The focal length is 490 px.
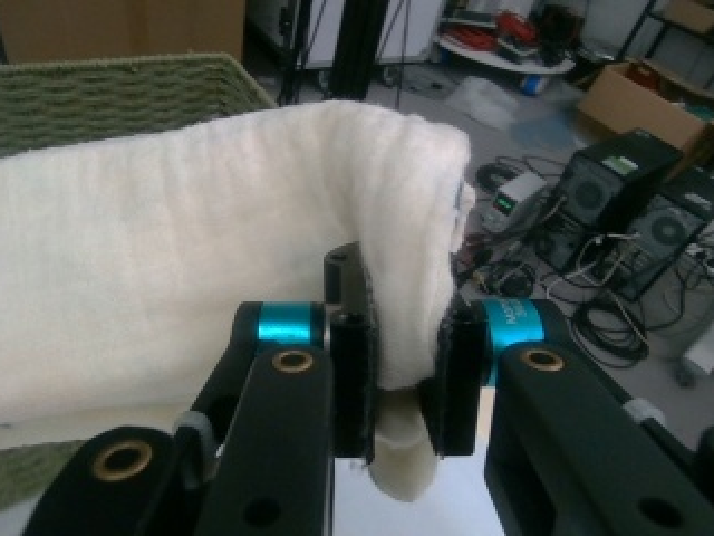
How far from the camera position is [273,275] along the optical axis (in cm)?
12.8

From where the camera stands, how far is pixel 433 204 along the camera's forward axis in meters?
0.094

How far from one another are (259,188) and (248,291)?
0.027m

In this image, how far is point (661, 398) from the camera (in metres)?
1.317

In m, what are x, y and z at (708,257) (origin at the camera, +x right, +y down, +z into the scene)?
(1.262, -0.036, 1.788)

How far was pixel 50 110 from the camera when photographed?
0.358m

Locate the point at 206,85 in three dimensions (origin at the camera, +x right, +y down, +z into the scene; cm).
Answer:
(-13.4, -16.2, 42.5)

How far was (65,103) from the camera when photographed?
36.2cm

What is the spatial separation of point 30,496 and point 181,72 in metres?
0.327

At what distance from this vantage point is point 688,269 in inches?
68.99

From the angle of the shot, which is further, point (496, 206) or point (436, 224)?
point (496, 206)

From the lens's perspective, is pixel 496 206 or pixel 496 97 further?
pixel 496 97

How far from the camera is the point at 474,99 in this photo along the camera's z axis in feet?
7.601

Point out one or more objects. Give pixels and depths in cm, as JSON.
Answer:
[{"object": "towel", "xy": [404, 336], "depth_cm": 8.7}]

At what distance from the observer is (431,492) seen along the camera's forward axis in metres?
0.312

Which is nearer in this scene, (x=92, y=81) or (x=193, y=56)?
(x=92, y=81)

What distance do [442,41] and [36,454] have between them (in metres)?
2.567

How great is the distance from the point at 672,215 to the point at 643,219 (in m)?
0.070
